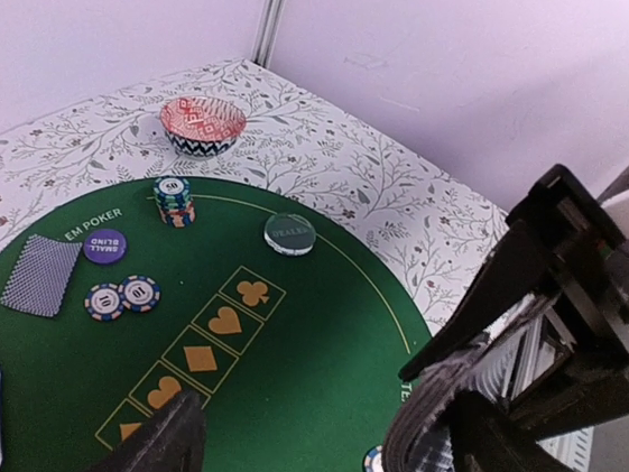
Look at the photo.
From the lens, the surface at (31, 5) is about 0.345 metres away.
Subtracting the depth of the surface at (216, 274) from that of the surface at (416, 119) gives 0.340 metres.
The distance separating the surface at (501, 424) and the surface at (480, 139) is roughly 0.692 metres.
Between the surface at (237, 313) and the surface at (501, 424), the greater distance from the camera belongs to the surface at (237, 313).
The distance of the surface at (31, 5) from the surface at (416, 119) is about 0.696 metres.
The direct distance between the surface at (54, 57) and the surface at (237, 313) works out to 0.459 metres.
